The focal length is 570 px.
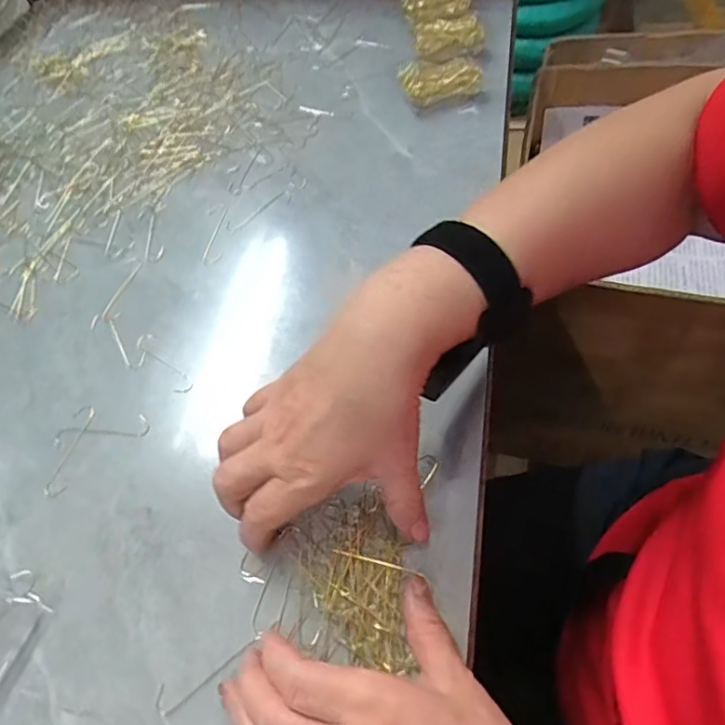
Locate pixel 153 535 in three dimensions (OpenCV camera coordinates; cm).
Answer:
(-12.7, 10.5, 35.1)

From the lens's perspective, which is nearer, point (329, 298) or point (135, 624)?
point (135, 624)

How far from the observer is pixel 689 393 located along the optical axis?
62.9cm

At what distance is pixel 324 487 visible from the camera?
0.943 ft

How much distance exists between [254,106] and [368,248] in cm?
23.8

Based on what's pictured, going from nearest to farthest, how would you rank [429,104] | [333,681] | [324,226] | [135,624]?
[333,681], [135,624], [324,226], [429,104]

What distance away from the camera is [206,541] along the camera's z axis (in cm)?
34.5

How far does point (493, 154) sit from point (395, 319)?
12.30 inches

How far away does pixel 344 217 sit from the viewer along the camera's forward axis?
19.07 inches

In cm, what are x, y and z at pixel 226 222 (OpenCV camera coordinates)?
(-11.7, -12.1, 49.0)

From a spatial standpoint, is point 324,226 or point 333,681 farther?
point 324,226

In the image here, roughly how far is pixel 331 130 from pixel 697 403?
504mm

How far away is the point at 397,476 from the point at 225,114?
0.45m

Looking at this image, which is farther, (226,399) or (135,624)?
(226,399)

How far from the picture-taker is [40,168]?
552 mm

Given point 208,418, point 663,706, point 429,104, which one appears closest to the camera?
point 663,706

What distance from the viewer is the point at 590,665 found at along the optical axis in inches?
14.68

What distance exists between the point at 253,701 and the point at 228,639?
0.05 m

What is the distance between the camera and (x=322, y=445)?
27.9 centimetres

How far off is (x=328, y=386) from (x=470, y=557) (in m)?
0.14

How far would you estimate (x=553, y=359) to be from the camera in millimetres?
648

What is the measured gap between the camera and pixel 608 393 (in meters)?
0.68

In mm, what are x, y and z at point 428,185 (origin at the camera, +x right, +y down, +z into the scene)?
(57, -153, 485)
